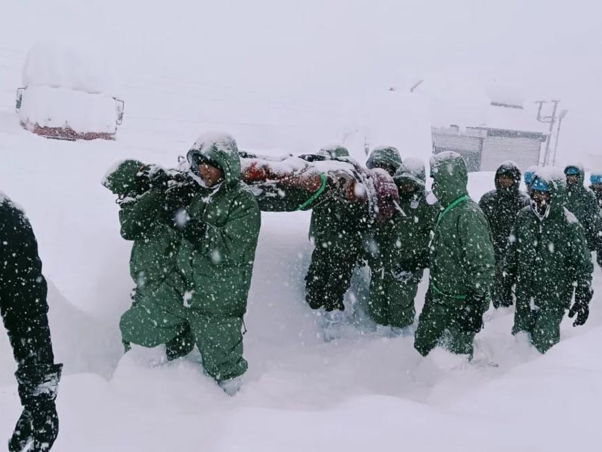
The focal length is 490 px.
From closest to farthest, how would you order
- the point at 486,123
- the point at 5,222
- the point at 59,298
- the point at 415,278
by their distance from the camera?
1. the point at 5,222
2. the point at 59,298
3. the point at 415,278
4. the point at 486,123

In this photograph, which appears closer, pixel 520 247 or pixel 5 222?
pixel 5 222

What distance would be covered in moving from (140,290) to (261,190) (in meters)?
1.41

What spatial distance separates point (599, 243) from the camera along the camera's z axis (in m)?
8.48

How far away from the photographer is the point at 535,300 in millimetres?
4781

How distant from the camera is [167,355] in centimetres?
433

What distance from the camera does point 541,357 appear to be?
306 cm

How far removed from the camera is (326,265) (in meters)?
5.39

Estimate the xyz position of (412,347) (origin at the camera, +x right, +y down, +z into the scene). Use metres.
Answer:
(1.21, 1.31, 5.28)

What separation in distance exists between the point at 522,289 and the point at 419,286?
1.94m

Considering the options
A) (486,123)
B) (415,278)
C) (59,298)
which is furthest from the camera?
(486,123)

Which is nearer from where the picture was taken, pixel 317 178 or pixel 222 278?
pixel 222 278

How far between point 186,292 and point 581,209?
5.86 m

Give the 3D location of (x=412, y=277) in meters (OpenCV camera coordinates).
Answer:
(1.20, 0.55, 5.26)

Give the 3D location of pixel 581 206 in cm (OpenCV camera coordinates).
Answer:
(409, -28, 691)

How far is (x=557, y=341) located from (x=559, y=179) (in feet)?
5.30

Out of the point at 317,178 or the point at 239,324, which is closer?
the point at 239,324

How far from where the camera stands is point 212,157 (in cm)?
368

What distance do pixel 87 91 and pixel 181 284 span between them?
9322mm

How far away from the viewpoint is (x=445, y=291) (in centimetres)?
430

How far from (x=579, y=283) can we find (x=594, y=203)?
122 inches

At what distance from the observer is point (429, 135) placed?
2163 cm

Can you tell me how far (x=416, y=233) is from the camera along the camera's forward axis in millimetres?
5332
